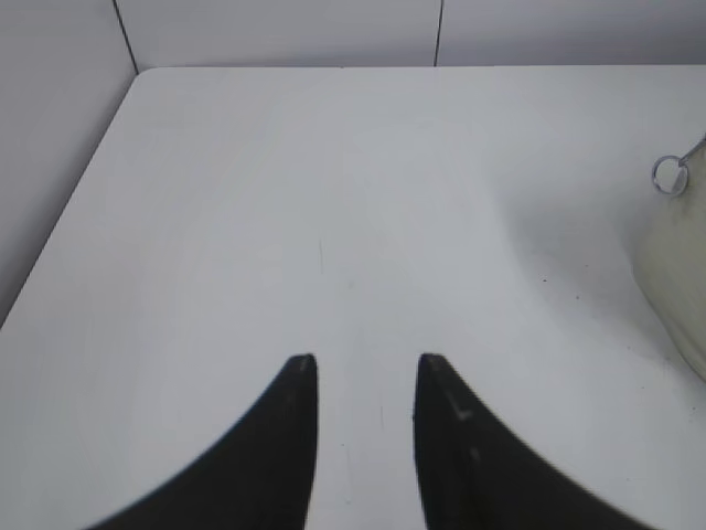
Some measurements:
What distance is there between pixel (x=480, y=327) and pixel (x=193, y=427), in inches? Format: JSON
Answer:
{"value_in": 8.8}
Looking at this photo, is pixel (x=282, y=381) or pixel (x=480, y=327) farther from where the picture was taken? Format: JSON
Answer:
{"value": "pixel (x=480, y=327)"}
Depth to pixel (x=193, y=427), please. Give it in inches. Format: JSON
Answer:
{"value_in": 14.7}
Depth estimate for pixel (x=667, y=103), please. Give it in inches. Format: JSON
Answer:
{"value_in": 24.9}
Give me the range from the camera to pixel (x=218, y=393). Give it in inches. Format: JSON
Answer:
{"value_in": 15.4}
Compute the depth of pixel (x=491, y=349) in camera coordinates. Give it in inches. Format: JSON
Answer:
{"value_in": 16.3}
